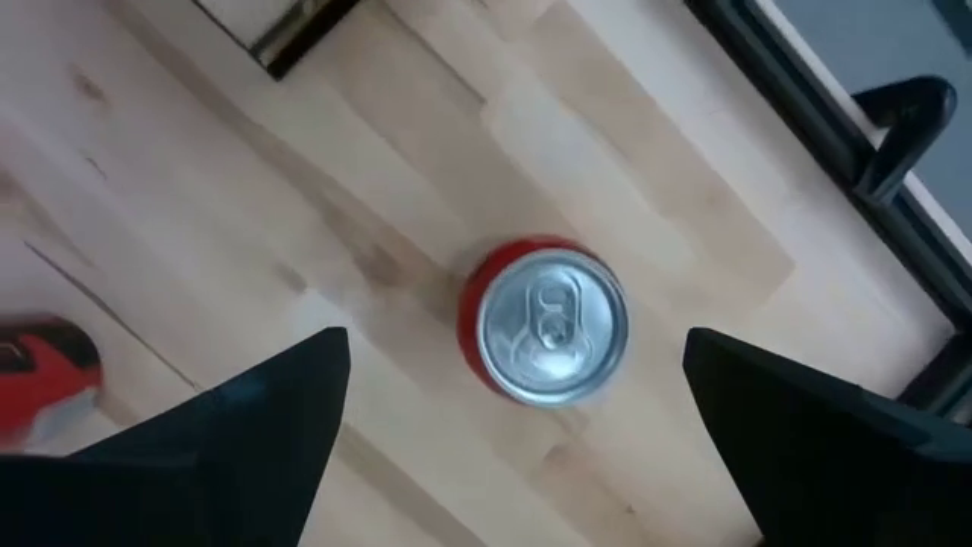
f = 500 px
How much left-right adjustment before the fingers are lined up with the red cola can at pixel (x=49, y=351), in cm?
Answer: Roughly 22.0 cm left for the red cola can at pixel (x=49, y=351).
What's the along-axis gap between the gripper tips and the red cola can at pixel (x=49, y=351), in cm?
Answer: Approximately 11.1 cm.
